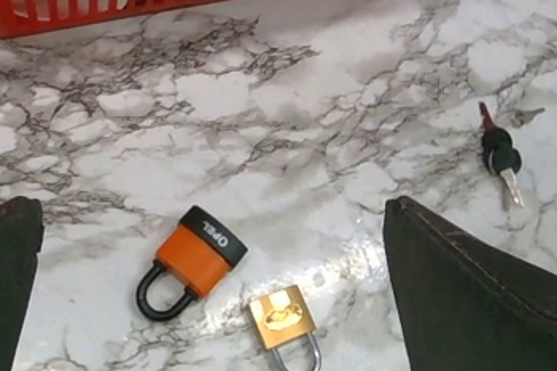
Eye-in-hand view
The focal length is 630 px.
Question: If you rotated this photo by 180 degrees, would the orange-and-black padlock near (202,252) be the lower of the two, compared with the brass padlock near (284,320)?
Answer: yes

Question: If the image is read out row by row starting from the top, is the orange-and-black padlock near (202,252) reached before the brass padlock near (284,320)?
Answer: yes

